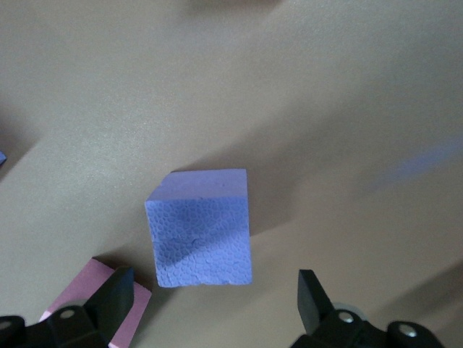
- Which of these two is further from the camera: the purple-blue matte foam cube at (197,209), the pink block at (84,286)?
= pink block
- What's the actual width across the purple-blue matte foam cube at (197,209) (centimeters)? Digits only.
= 5.7
